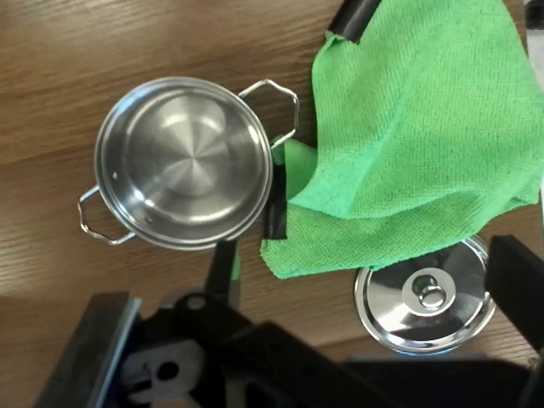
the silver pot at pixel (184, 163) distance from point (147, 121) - 0.034 meters
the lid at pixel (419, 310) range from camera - 0.317 meters
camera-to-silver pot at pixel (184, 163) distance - 0.294 meters
